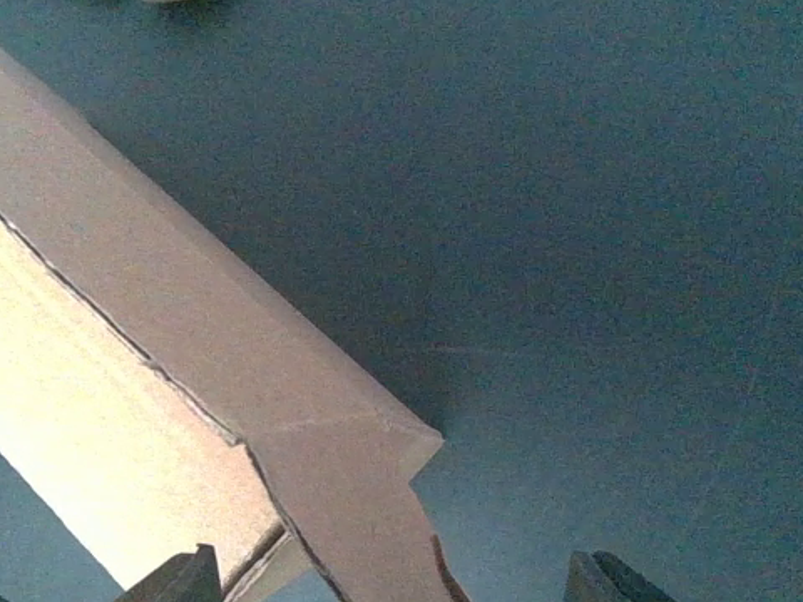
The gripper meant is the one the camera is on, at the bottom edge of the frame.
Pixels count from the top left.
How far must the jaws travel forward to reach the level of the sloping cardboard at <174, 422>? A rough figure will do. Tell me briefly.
40mm forward.
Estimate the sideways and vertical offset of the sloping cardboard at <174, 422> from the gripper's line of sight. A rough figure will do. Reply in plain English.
Needs 44mm left and 2mm up to point at the sloping cardboard at <174, 422>.
